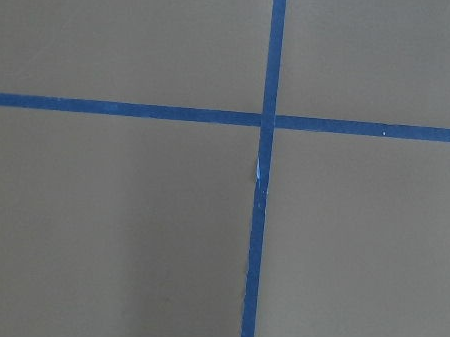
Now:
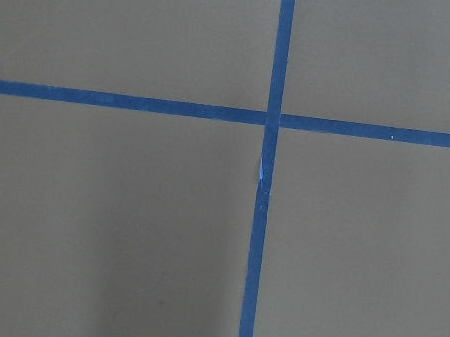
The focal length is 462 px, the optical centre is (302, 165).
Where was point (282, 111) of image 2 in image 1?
[276, 112]
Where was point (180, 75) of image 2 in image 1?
[179, 82]
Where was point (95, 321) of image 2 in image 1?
[106, 318]
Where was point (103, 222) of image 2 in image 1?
[111, 224]
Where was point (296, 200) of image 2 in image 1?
[293, 198]
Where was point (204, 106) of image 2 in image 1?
[202, 111]
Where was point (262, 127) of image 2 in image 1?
[257, 128]
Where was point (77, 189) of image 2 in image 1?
[86, 193]
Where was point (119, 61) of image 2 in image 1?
[122, 72]
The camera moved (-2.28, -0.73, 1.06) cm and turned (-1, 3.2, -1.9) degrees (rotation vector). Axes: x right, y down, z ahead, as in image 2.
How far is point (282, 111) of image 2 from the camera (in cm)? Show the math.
In image 1: (276, 112)
Lens distortion: small
Corrected for the turn = (276, 112) rotated by (1, -3.2, 1.9) degrees = (252, 102)
Parallax in x = 252 - 282 = -30 px
Pixels from centre = 252 - 302 = -50 px
Depth = (focal length * move right - pixels from centre * move ahead) / parallax = (462 * (-2.28) - (-50) * 1.06) / (-30) = (-1053.36 - (-53)) / (-30) = -1000.36 / (-30) = 33.3 cm
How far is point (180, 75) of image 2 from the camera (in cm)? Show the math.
In image 1: (179, 82)
Lens distortion: small
Corrected for the turn = (179, 82) rotated by (1, -3.2, 1.9) degrees = (153, 68)
Parallax in x = 153 - 180 = -27 px
Pixels from centre = 153 - 302 = -149 px
Depth = (focal length * move right - pixels from centre * move ahead) / parallax = (462 * (-2.28) - (-149) * 1.06) / (-27) = (-1053.36 - (-157.94)) / (-27) = -895.42 / (-27) = 33.2 cm
